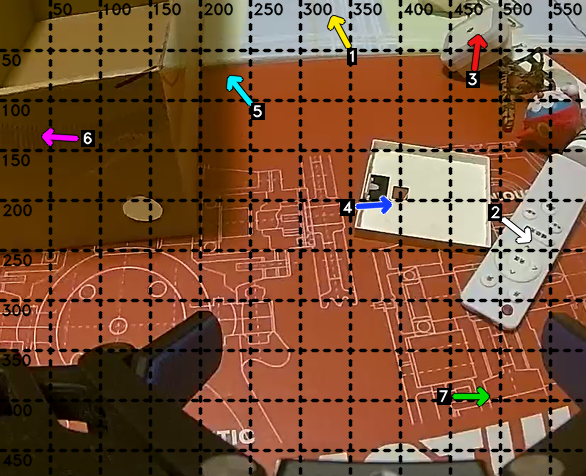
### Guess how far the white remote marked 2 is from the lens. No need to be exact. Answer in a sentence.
The white remote marked 2 is at a depth of 31 cm.

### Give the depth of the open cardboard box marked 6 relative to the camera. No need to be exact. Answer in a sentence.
In camera coordinates, the open cardboard box marked 6 has a depth of 26 cm.

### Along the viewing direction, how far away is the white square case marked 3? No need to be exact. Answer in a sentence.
The depth of the white square case marked 3 is 40 cm.

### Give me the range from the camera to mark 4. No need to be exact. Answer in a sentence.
The camera is separated from mark 4 by 35 cm.

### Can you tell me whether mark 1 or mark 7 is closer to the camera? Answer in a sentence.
Mark 1 and mark 7 differ in depth, and the closer of them is mark 7.

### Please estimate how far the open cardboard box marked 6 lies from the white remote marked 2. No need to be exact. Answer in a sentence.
distance from the open cardboard box marked 6 to the white remote marked 2 is roughly 29 cm

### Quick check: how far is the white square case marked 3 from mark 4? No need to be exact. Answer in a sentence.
The real-world distance between the white square case marked 3 and mark 4 is approximately 18 cm.

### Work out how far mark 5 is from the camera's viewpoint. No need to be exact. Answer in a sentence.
Seen from the camera, mark 5 lies at a depth of 45 cm.

